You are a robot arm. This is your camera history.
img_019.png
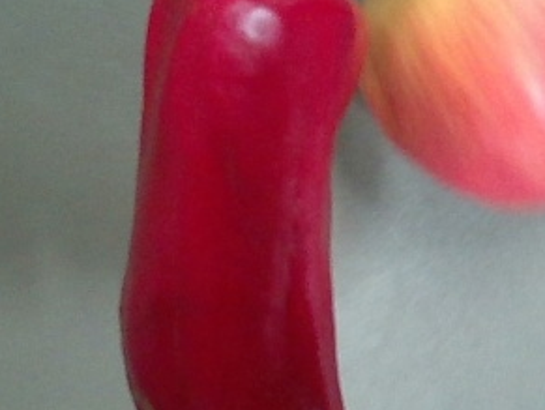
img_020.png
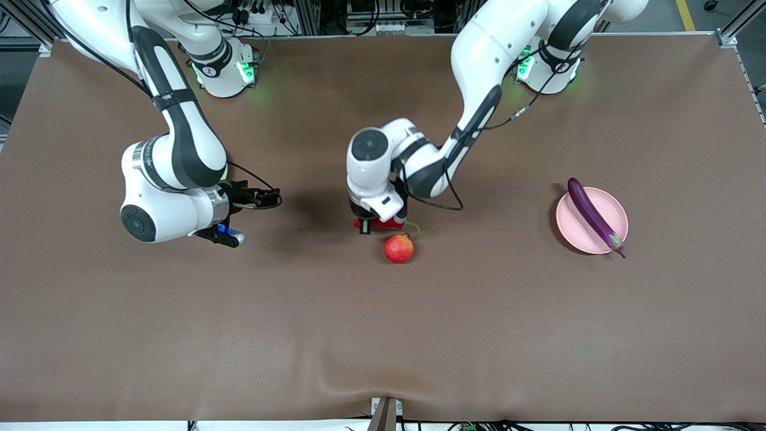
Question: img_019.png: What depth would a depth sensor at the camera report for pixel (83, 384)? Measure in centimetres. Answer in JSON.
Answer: {"answer_cm": 21.5}

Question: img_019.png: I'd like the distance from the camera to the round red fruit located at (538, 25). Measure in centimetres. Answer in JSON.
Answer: {"answer_cm": 13.4}

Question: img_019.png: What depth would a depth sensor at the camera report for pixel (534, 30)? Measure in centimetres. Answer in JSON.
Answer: {"answer_cm": 13.4}

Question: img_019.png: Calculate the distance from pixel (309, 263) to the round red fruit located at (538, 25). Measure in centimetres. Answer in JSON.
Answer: {"answer_cm": 6.7}

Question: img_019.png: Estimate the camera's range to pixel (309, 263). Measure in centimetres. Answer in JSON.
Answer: {"answer_cm": 10.5}

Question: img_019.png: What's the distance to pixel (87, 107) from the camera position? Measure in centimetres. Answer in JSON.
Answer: {"answer_cm": 20.2}

